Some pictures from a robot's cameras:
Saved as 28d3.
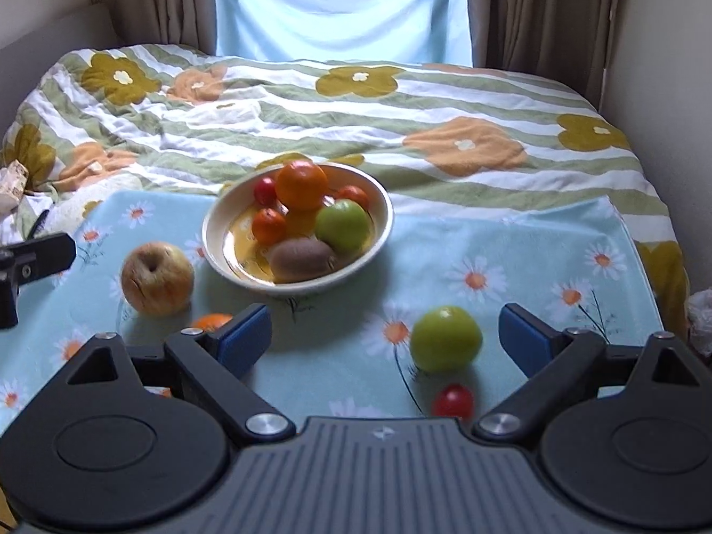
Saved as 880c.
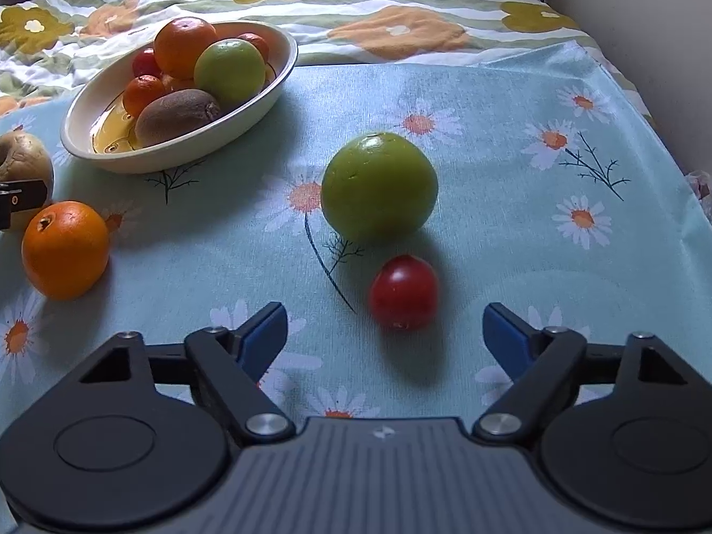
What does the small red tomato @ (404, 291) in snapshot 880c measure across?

2.9 cm

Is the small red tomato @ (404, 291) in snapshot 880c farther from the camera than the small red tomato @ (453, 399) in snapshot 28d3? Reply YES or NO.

NO

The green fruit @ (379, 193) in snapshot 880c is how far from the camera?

17.4 cm

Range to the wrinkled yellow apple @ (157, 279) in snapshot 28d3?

30.4 cm

